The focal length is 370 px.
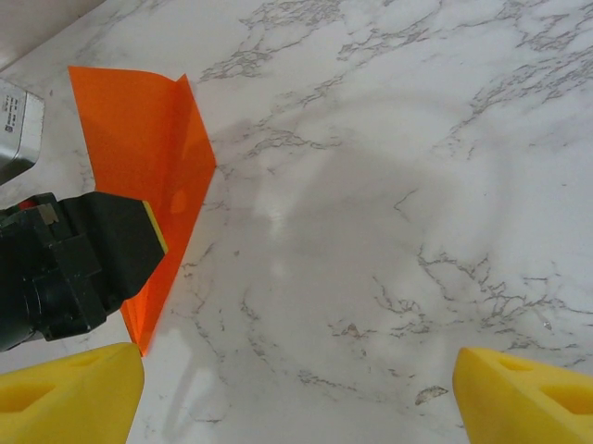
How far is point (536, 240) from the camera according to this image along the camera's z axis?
0.151 metres

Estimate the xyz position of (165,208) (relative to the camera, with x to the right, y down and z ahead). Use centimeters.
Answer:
(-9.1, -1.1, 25.3)

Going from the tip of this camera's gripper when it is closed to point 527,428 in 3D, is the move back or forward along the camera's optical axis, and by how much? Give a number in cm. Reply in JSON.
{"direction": "back", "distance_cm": 2.8}

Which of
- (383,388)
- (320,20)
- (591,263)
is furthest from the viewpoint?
(320,20)

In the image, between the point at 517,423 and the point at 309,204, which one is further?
the point at 309,204

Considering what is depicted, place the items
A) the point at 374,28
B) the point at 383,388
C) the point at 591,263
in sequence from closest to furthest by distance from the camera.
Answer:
the point at 591,263, the point at 383,388, the point at 374,28

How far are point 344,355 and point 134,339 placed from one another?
14.0 cm

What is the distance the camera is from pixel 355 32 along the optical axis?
22.4cm

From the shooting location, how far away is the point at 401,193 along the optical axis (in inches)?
7.23

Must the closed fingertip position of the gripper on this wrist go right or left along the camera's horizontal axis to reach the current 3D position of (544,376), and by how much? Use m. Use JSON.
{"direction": "right", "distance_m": 0.049}

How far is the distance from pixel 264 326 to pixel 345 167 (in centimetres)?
9.8

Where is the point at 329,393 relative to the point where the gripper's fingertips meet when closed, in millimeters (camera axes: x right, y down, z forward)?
(15, 45, 81)

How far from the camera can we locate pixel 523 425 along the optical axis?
6.6 cm

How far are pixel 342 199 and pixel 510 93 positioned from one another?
0.094 meters

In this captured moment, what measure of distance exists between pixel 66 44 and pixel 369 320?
0.456 metres

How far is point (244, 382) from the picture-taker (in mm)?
197

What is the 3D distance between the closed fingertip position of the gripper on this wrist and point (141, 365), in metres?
0.041

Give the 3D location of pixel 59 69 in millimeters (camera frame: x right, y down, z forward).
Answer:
(-264, -174, 404)

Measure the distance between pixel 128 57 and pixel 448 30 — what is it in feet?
0.943

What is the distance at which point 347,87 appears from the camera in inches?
8.50

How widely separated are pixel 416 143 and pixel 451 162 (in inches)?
0.82

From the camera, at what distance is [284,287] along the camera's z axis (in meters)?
0.200

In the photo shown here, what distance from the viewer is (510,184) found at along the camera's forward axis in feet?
0.530

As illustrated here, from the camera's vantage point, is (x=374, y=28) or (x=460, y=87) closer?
(x=460, y=87)

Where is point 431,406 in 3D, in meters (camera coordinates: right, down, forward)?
(0.057, 0.077, 0.153)

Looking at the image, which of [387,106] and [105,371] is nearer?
[105,371]

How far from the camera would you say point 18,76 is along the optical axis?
45.2 cm
